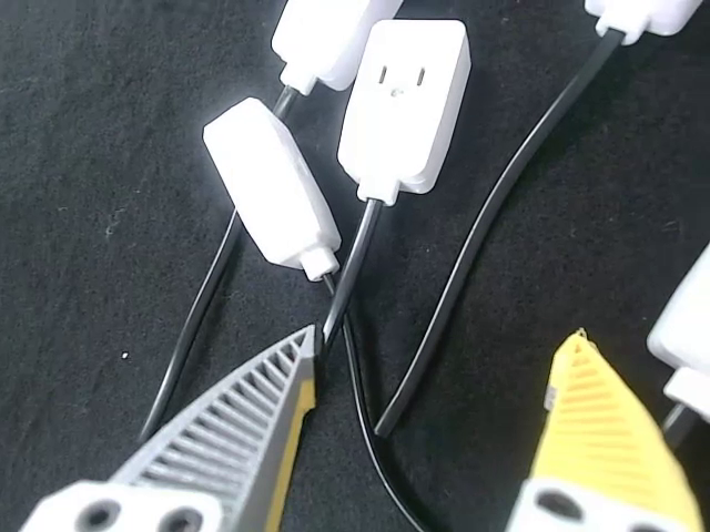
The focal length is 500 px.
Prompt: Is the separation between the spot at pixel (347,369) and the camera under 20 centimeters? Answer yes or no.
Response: Yes

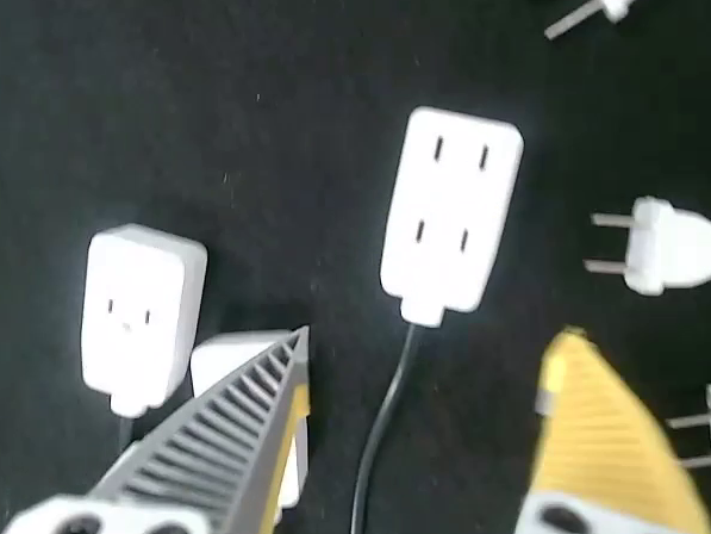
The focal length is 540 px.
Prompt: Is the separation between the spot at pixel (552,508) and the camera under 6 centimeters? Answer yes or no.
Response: No

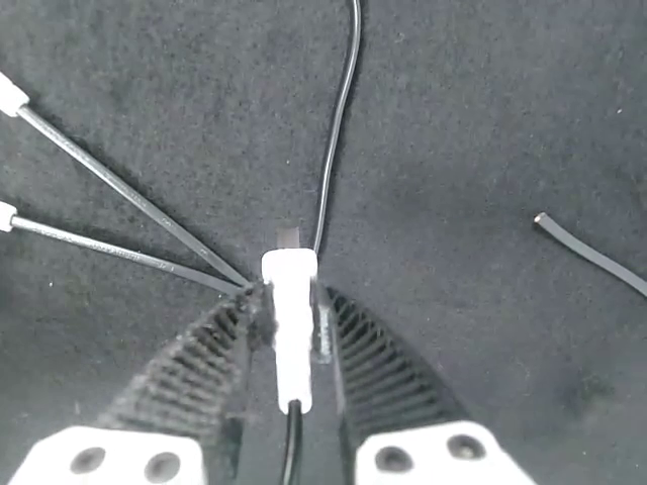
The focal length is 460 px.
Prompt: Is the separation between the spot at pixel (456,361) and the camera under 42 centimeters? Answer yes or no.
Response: Yes

